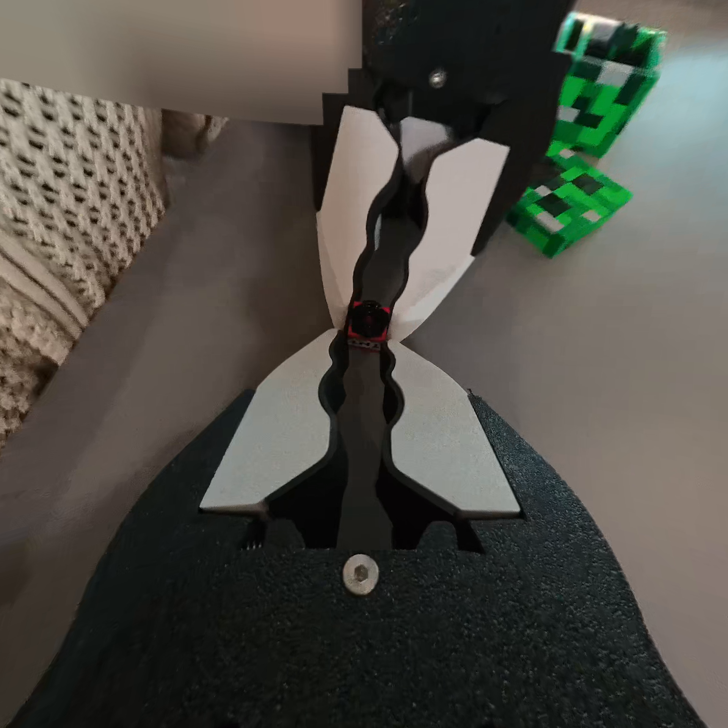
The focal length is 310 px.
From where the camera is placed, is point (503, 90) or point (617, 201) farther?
point (617, 201)

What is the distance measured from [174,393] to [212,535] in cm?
12.6

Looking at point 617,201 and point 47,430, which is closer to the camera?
point 47,430

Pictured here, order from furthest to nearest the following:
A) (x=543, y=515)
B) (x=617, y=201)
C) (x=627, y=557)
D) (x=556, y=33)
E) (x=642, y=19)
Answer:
(x=642, y=19) > (x=617, y=201) > (x=627, y=557) > (x=556, y=33) > (x=543, y=515)

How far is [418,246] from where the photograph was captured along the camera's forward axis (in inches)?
5.11

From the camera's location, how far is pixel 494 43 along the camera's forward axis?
0.110m

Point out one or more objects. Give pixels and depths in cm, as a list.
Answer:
- cream knitted sleeve [59,197]: 14.3 cm
- grey table [551,374]: 16.6 cm
- flat green lego panel [567,209]: 19.1 cm

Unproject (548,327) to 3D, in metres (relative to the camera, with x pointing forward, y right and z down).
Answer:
(0.177, 0.107, -0.021)

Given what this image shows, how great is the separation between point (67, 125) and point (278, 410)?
0.177 metres

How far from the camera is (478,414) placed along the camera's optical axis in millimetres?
86

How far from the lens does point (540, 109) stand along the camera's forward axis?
4.46 inches

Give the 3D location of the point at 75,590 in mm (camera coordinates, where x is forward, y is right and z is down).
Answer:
(127, -120, 94)

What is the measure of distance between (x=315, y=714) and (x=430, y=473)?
0.043 metres

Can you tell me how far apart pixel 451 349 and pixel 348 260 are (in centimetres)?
7.7

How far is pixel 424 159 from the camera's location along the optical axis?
0.471ft

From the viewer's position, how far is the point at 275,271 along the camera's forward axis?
0.630 ft

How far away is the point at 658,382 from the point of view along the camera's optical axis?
0.539 ft

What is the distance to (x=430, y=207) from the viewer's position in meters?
0.126
